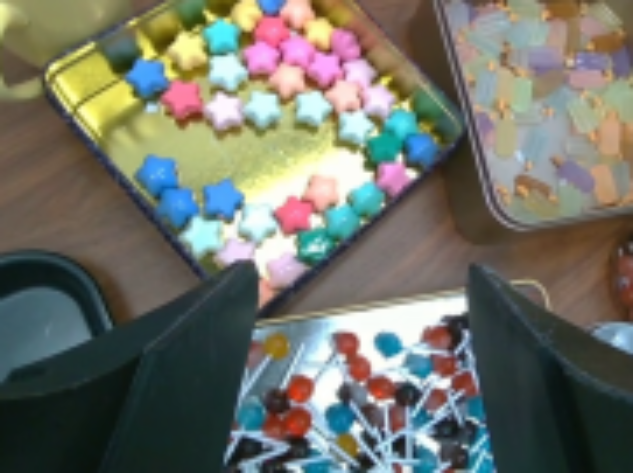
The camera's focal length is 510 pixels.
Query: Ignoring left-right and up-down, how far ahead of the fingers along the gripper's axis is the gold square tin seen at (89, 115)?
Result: To be level with the gold square tin seen at (89, 115), the gripper must still advance 14.8 centimetres.
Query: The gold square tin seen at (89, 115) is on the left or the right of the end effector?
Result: Aligning the TCP with the gold square tin seen at (89, 115) requires a shift to the left.
